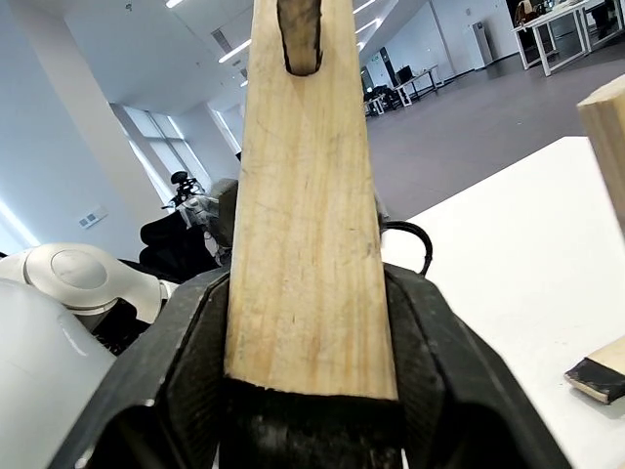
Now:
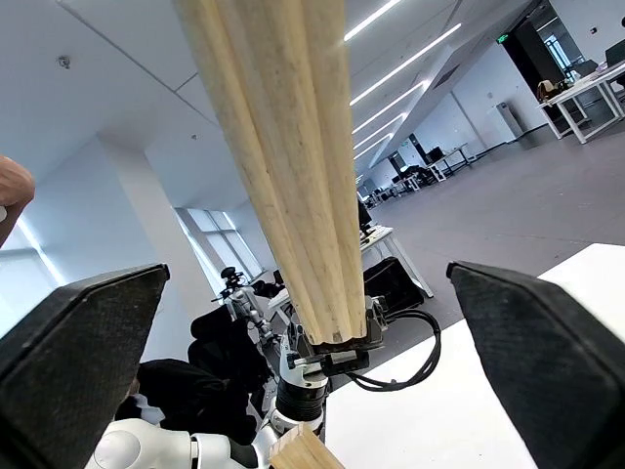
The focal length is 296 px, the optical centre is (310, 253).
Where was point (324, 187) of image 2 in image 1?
out of view
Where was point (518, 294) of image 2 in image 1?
on the gripper
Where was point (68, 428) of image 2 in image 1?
on the gripper
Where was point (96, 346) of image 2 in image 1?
on the gripper
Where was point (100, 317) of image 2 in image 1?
on the gripper
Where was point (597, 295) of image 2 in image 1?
[565, 175]
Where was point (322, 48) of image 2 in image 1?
out of view
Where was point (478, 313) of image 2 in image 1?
on the gripper
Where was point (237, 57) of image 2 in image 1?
out of view
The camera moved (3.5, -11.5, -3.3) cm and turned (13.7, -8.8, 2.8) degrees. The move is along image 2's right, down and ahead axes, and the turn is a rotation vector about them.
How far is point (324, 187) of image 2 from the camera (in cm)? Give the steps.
Match in image 1: out of view, so can't triangulate
Estimated depth ≈ 11.5 cm
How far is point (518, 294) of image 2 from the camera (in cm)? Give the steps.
Match in image 1: it moves with the camera, so can't triangulate
Estimated depth ≈ 6.6 cm
